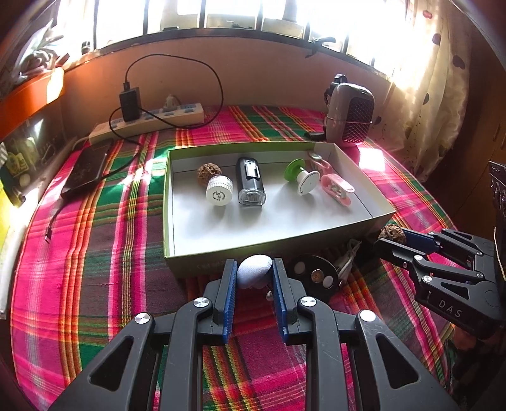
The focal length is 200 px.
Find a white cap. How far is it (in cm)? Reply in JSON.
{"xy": [220, 186], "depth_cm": 18.6}
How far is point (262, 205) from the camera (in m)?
0.213
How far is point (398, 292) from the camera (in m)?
0.153
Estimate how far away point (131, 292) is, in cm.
13.2
